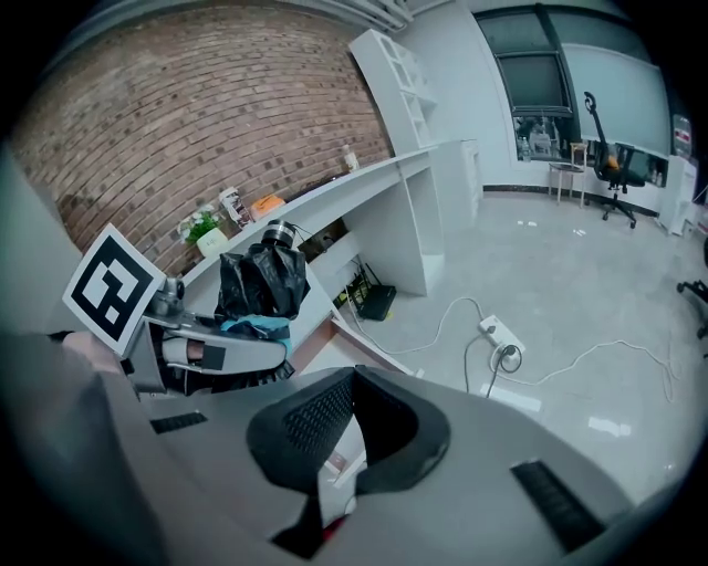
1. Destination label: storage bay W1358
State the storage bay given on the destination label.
The storage bay is W1358.
2. If you measured straight from the point at (489,190) to the point near (263,282) with a ruler, what would you get? I need it in centimetres.
274.9 cm
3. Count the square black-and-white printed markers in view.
One marker.
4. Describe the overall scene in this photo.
A gripper with dark textured fingers is in the foreground of an indoor room with a glossy pale floor. A long white desk runs along a brick wall, with a plant and other small items on top and an open drawer below. A power strip and cables lie on the floor, and there are chairs and windows in the background.
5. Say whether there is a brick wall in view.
Yes, there is.
